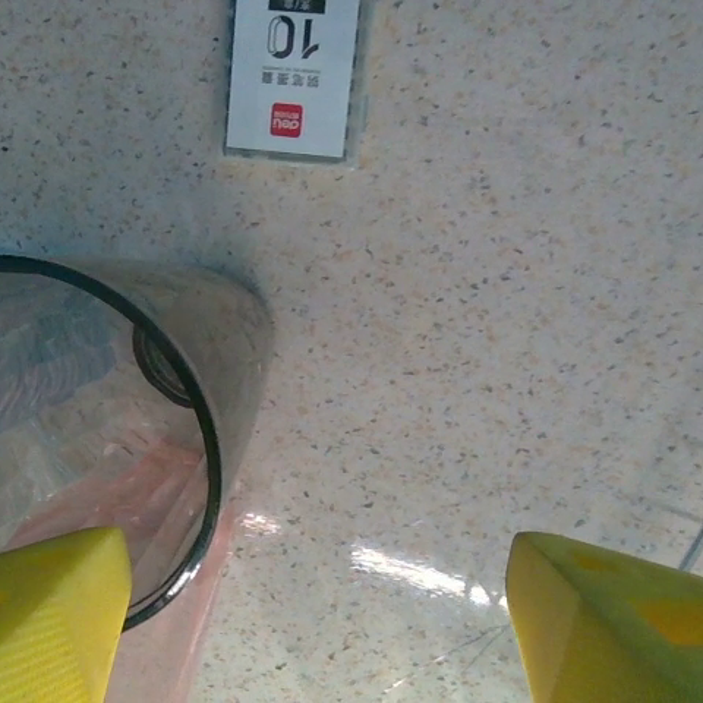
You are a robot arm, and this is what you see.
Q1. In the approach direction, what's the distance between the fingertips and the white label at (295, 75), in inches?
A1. 6.6 in

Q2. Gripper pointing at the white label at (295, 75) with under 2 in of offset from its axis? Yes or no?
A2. no

